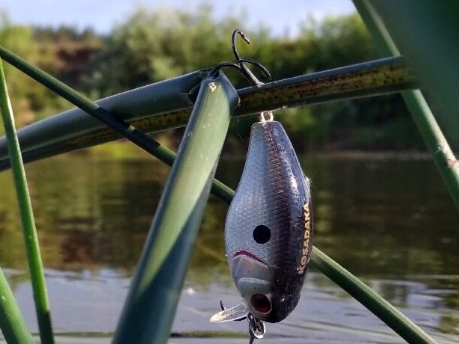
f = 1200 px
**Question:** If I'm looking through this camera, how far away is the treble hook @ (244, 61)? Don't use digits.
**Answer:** eleven inches

